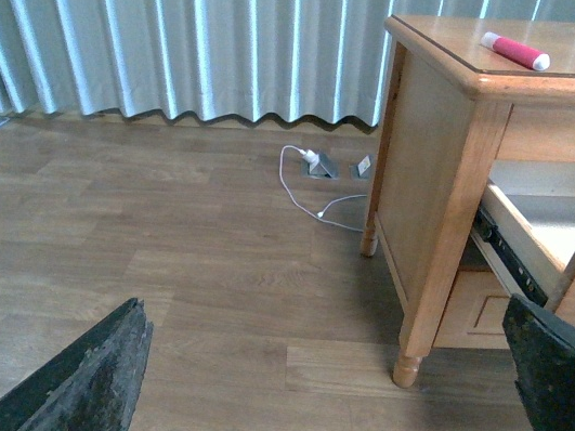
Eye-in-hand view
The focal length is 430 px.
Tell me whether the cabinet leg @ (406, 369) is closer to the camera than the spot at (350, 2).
Yes.
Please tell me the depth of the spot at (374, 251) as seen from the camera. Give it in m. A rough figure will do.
Relative to the camera, the spot at (374, 251) sits at a depth of 1.0 m.
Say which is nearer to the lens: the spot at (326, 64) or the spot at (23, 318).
Of the spot at (326, 64) and the spot at (23, 318), the camera is closer to the spot at (23, 318).
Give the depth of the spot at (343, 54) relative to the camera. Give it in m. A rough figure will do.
The picture puts the spot at (343, 54) at a depth of 1.6 m.
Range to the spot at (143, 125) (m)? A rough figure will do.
Seen from the camera, the spot at (143, 125) lies at a depth of 1.7 m.
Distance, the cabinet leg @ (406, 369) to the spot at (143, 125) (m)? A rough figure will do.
As the crow flies, the cabinet leg @ (406, 369) to the spot at (143, 125) is 1.4 m.
